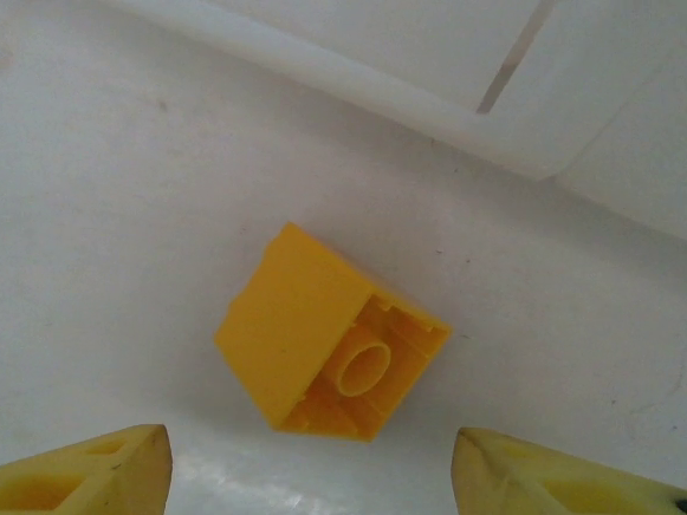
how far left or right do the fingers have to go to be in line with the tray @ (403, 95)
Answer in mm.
14mm to the right
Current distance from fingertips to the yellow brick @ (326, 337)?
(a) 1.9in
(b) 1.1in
(b) 1.1in
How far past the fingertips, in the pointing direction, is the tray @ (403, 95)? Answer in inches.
0.3in
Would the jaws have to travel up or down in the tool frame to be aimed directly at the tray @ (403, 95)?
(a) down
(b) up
(b) up
